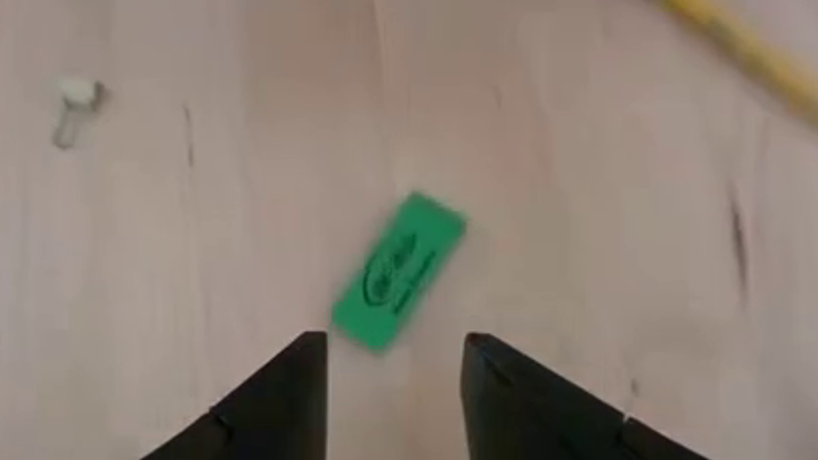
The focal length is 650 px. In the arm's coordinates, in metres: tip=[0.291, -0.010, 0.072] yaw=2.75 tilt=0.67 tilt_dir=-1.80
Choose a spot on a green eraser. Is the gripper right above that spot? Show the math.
Green eraser: at (396, 272)
Where the gripper would land: (410, 404)
Offset right in the image ≈ -0.003 m
Offset up in the image ≈ 0.038 m
Image right, in the arm's axes = (cos(yaw), sin(yaw)) = (cos(2.75), sin(2.75)) = (-0.924, 0.382)
Image up, in the arm's axes = (-sin(yaw), cos(yaw)) = (-0.382, -0.924)
Move = offset right × image right + offset up × image up = -0.003 × (-0.924, 0.382) + 0.038 × (-0.382, -0.924) = (-0.012, -0.036) m
Goal = tip + move = (0.291, -0.010) + (-0.012, -0.036) = (0.279, -0.046) m
Length of the move = √((-0.012)² + (-0.036)²) = 0.038 m
Lined up (within 0.02 m)? 0.038 ≥ 0.02, so no
